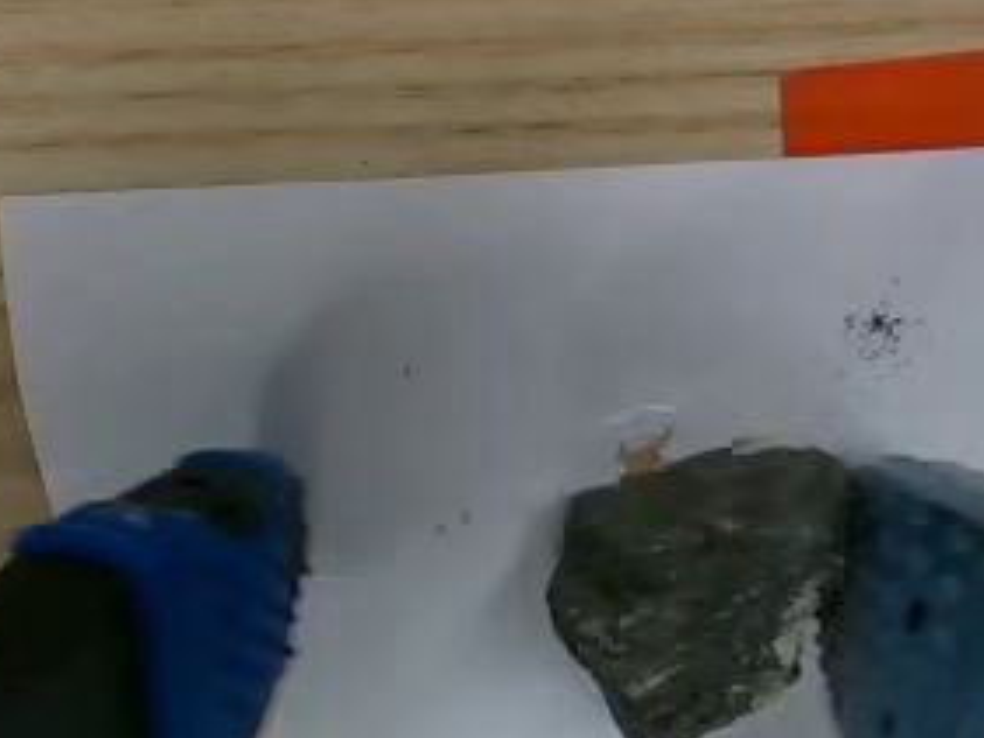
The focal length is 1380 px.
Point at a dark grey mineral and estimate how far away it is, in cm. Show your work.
Pixel: (695, 571)
Endpoints: (698, 456), (698, 736)
Size in the image = 736 − 456 = 280 px
Real size ≈ 2.4 cm
Distance = focal length × real size / size in the image = 1380 × 2.4 / 280 = 11.8 cm
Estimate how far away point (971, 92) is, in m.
0.102
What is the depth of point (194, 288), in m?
0.111
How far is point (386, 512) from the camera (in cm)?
12.0
